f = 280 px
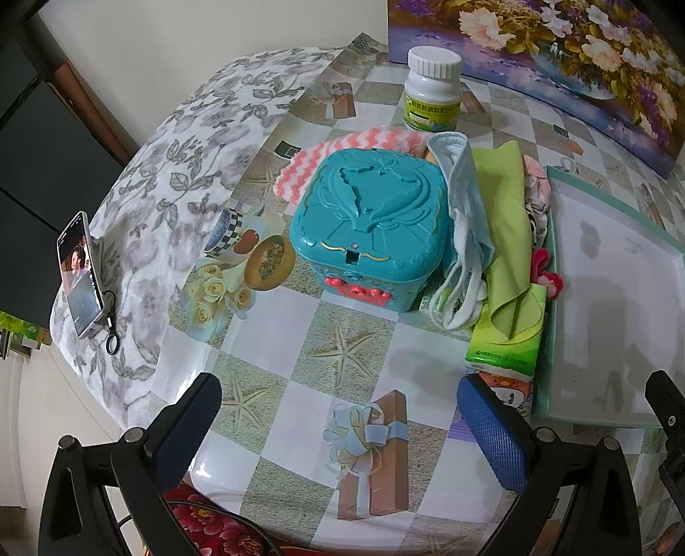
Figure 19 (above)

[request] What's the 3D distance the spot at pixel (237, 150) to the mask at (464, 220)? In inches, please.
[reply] 11.7
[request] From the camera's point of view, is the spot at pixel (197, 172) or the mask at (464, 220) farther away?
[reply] spot at pixel (197, 172)
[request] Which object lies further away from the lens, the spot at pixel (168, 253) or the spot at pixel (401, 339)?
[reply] spot at pixel (168, 253)
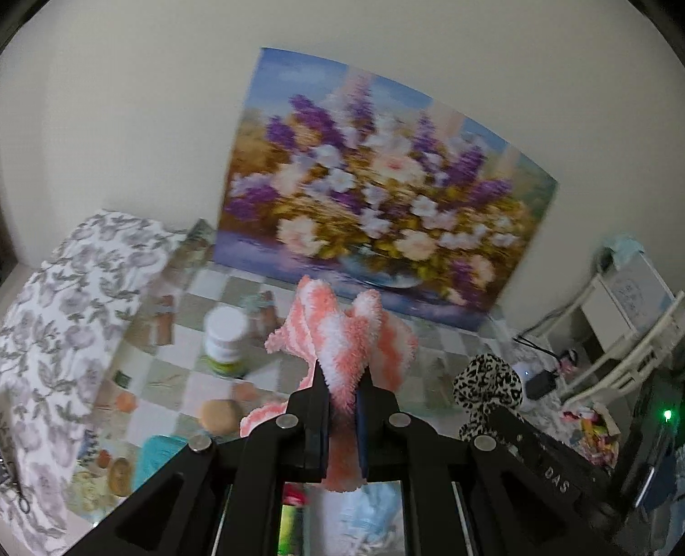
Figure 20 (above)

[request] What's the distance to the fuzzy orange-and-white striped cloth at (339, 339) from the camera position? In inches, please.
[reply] 4.0
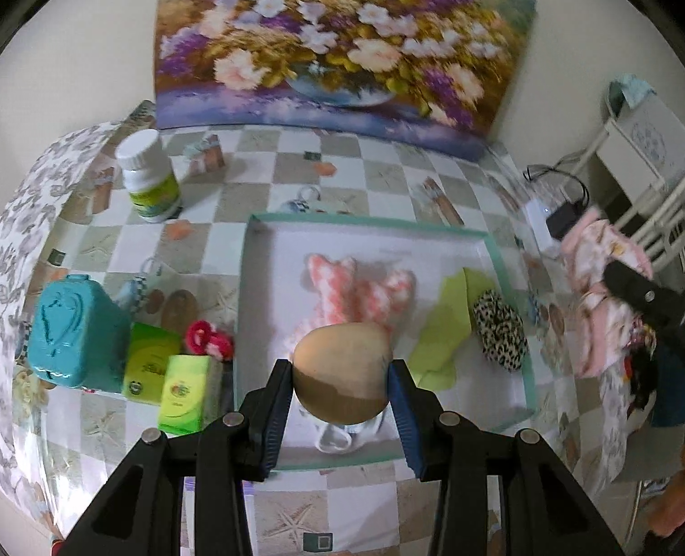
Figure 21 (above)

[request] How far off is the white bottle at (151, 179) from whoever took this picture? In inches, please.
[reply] 8.6
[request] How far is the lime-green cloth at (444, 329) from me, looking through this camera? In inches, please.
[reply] 10.2
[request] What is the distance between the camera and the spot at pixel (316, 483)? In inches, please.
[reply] 7.1
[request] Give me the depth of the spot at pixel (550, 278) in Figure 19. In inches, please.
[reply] 6.2
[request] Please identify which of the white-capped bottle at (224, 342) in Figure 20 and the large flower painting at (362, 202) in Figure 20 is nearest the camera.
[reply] white-capped bottle
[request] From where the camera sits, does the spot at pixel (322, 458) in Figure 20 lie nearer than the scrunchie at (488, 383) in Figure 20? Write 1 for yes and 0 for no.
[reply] 1
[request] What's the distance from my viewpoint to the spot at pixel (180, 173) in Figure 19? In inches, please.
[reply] 12.2
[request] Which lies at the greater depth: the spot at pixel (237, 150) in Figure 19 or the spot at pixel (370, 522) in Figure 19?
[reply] spot at pixel (237, 150) in Figure 19
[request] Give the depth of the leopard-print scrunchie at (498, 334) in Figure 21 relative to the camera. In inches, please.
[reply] 10.0
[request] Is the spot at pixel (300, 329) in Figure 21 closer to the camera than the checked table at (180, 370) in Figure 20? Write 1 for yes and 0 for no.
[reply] 1
